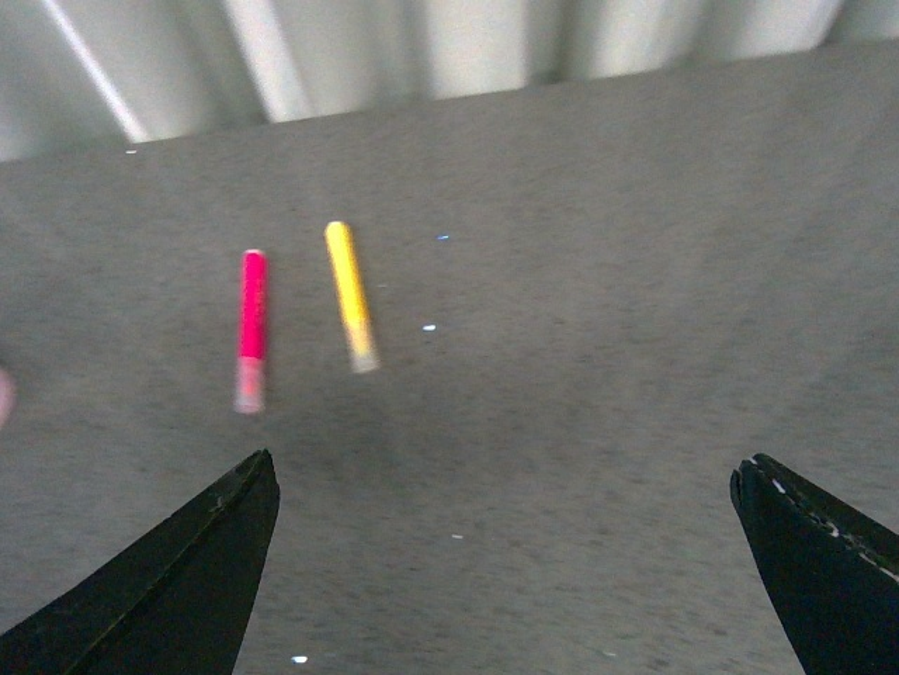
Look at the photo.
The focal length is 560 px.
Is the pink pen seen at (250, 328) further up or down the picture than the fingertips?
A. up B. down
A.
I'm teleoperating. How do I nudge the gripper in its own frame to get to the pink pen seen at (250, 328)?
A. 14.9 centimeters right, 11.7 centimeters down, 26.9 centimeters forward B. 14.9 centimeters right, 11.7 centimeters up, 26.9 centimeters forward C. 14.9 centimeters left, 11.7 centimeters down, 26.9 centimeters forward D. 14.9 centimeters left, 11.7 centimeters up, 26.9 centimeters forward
C.
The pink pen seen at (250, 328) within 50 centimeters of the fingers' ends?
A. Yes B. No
A.
